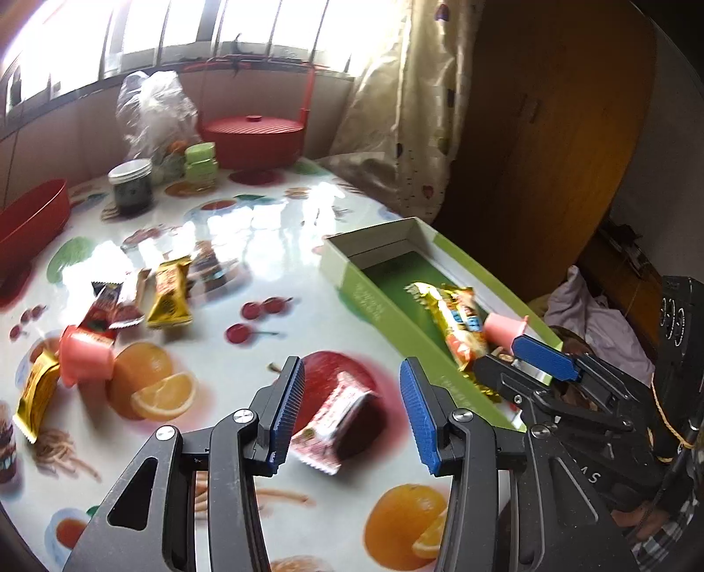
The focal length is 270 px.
How far does the red-and-white wrapped snack at column 337, row 418 lie from the point of view of this shot (millimetres)? Tell me briefly. Answer: It's roughly 154 mm from the lens.
Which is the closer of the two, the green open box at column 374, row 304 or the plastic bag at column 152, row 112? Tell me briefly. Answer: The green open box is nearer.
What's the distance to the pink jelly cup at column 504, row 328 from the camera position (millimetres)? Tell me briefly. Answer: It's 231 mm away.
The spot at column 518, row 240 or the dark jar at column 132, row 187: which one is farther away from the camera? Tell me briefly. Answer: The spot at column 518, row 240 is further.
